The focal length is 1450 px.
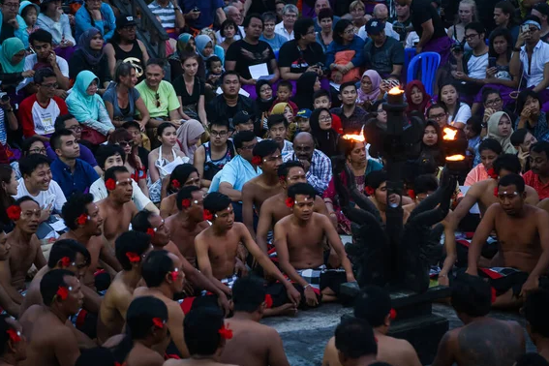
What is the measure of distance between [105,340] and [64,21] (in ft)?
27.5

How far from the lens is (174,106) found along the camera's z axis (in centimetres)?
1666

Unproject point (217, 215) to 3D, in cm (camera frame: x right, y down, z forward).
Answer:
(-44, 25, 1103)

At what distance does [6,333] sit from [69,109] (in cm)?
836

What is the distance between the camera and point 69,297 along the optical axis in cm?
840

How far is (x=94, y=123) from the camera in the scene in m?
15.3

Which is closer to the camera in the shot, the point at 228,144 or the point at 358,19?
the point at 228,144

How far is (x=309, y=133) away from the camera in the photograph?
1461cm

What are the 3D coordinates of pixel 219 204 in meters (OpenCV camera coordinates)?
(-0.42, 0.17, 11.00)

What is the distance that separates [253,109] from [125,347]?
31.2ft

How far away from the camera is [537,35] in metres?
17.4

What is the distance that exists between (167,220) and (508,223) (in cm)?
275

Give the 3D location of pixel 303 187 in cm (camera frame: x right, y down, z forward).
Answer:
(23, 3, 1150)

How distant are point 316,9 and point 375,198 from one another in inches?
336

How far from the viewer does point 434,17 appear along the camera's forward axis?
18.7 meters

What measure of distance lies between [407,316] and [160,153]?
20.4 feet

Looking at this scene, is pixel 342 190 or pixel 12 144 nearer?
pixel 342 190

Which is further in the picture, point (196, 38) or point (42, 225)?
point (196, 38)

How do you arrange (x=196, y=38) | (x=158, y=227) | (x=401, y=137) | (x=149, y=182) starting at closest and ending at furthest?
(x=401, y=137) → (x=158, y=227) → (x=149, y=182) → (x=196, y=38)

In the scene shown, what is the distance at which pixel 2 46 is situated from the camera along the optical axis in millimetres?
15511

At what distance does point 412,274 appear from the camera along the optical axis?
9130 millimetres

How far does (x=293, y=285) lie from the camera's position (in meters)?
11.3

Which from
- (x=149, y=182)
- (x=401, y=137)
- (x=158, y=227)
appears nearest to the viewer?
(x=401, y=137)
